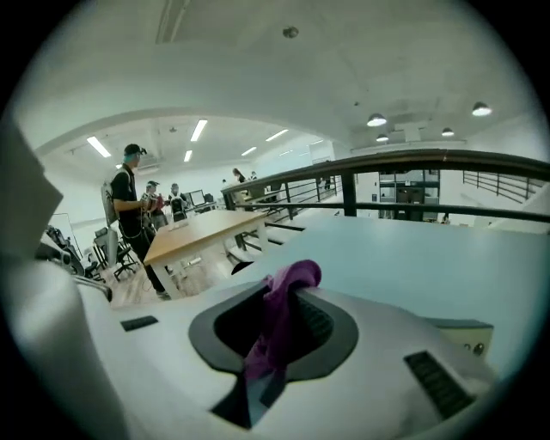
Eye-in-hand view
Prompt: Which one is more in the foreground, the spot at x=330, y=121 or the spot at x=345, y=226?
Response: the spot at x=345, y=226

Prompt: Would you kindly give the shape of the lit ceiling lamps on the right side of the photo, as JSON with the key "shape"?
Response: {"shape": "round"}

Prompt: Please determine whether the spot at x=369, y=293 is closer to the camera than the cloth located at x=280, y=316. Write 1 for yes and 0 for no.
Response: 0

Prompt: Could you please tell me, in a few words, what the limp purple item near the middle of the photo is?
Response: A piece of cloth

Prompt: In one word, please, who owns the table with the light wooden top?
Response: Unknown

